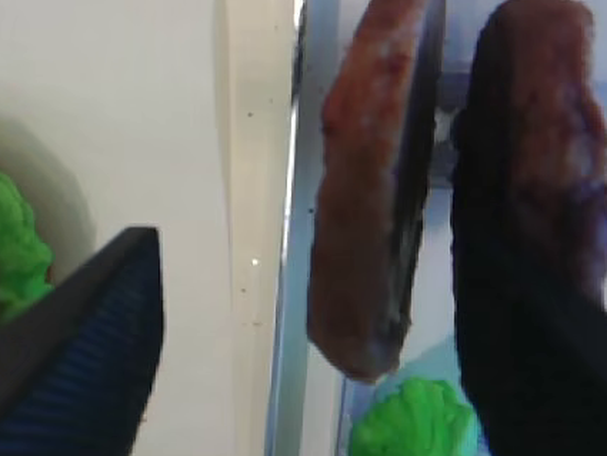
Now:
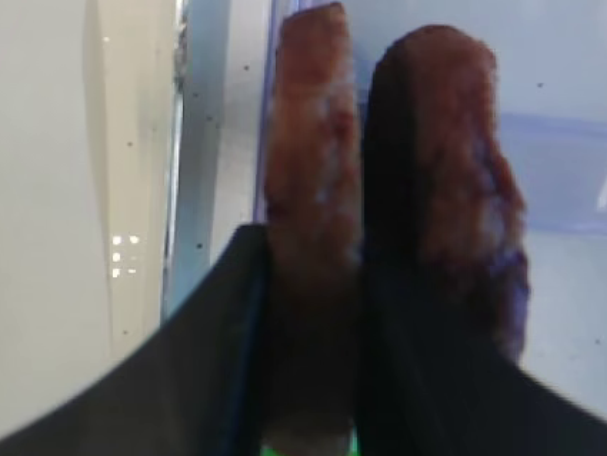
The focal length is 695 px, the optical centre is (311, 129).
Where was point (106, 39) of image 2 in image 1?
[231, 18]
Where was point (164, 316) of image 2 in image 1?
[280, 276]
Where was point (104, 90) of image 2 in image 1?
[229, 65]
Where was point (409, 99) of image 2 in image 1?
[515, 49]
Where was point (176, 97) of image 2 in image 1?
[292, 71]
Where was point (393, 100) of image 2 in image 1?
[499, 55]
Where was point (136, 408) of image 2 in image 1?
on the gripper
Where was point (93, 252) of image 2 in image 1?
[217, 214]
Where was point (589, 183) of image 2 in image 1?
out of view
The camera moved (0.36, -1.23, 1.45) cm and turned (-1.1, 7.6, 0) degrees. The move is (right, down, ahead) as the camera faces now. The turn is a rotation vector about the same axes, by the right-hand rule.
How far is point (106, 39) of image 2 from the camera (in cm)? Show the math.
In image 1: (231, 18)
Lens distortion: small
Corrected for the turn = (231, 18) rotated by (1.1, -7.6, 0) degrees = (135, 1)
Shift in y = 1 - 39 = -38 px
Pixels from centre = 1 - 129 = -128 px
Depth = (focal length × move down - pixels from centre × move ahead) / shift = (695 × (-1.23) - (-128) × 1.45) / (-38) = (-854.85 - (-185.6)) / (-38) = -669.25 / (-38) = 17.6 cm
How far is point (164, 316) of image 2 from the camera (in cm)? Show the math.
In image 1: (280, 276)
Lens distortion: small
Corrected for the turn = (280, 276) rotated by (1.1, -7.6, 0) degrees = (187, 264)
Shift in y = 264 - 316 = -52 px
Pixels from centre = 264 - 129 = 135 px
Depth = (focal length × move down - pixels from centre × move ahead) / shift = (695 × (-1.23) - 135 × 1.45) / (-52) = (-854.85 - 195.75) / (-52) = -1050.6 / (-52) = 20.2 cm
